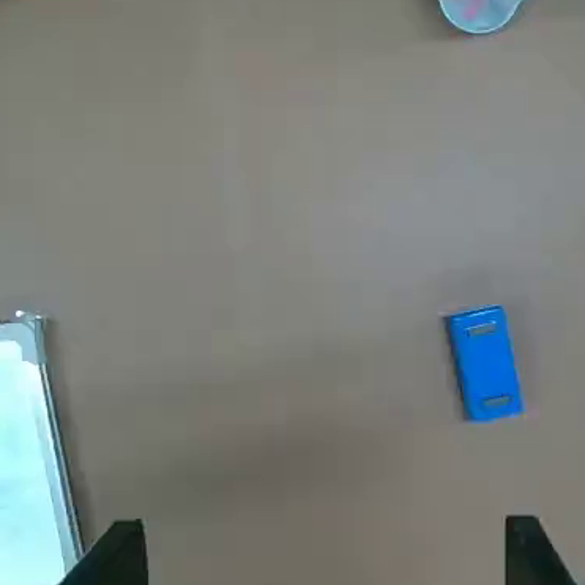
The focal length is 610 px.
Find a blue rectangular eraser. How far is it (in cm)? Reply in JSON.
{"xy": [480, 336], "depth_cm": 59.5}
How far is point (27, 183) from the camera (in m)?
0.614
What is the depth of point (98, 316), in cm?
62.2
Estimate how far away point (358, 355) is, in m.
0.626
